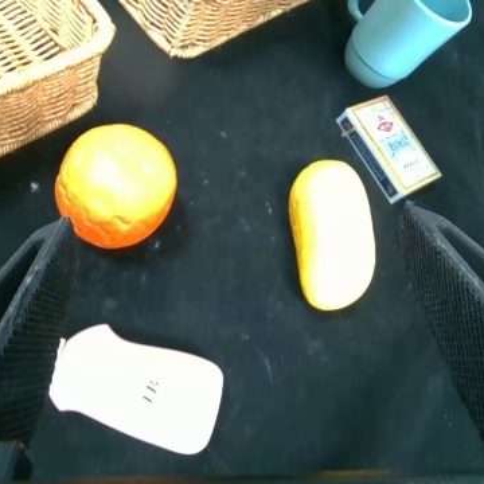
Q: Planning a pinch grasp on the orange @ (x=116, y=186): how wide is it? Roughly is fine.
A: 7 cm
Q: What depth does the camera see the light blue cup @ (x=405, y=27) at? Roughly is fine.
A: 39 cm
